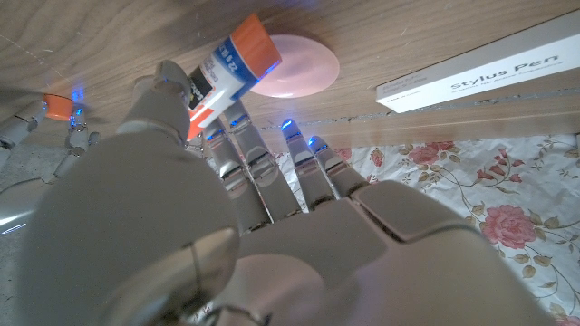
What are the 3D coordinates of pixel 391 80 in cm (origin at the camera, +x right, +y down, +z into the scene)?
(11.4, -8.6, 21.7)

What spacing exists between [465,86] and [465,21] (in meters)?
0.08

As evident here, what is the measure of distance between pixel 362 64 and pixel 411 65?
47 mm

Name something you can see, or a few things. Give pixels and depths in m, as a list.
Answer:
- glue stick (227, 71): 0.115 m
- pink jar lid (294, 67): 0.186 m

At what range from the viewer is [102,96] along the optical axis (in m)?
0.27

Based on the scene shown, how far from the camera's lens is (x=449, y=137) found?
450 mm

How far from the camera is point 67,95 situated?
267 mm

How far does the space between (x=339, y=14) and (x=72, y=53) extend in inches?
9.07

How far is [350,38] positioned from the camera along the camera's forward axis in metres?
0.16

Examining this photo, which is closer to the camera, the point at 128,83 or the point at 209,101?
the point at 209,101

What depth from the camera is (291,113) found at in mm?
320

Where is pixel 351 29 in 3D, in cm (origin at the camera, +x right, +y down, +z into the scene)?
(4.8, -9.3, 14.8)

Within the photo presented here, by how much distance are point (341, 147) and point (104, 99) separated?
0.51 metres

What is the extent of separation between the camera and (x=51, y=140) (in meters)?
0.54

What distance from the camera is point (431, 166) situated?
49.3 cm

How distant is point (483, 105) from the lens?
278 mm

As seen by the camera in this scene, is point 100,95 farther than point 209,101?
Yes

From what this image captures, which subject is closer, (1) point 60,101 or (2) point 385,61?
(2) point 385,61
